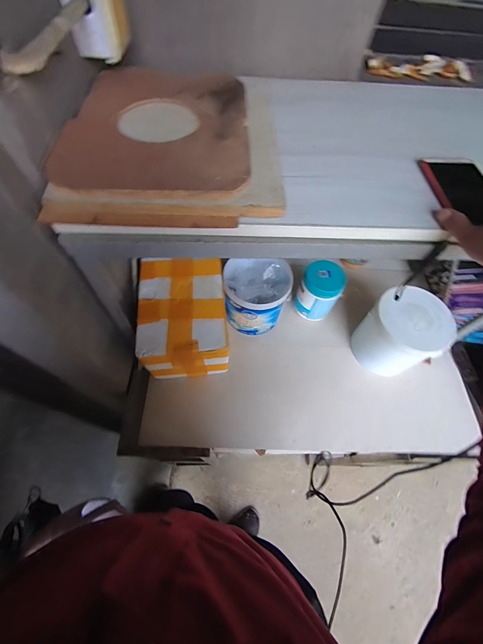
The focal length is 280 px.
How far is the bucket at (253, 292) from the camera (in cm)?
68.5
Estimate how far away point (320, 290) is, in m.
0.651
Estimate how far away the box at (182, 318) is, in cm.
63.2
